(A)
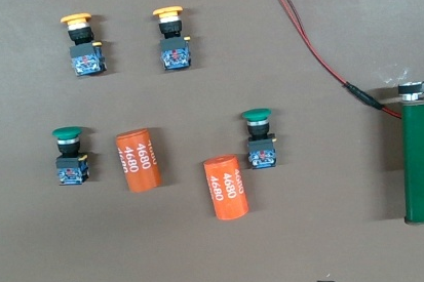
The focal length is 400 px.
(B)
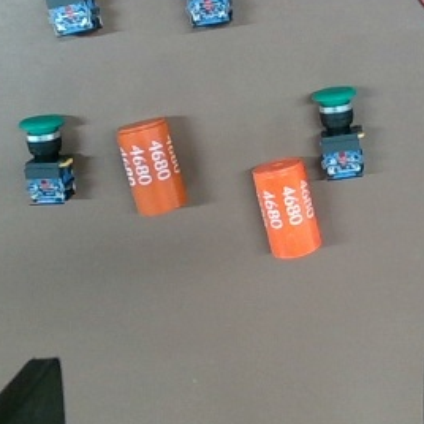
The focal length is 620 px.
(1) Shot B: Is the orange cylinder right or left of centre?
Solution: Left.
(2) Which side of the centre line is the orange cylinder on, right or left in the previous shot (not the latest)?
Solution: Left.
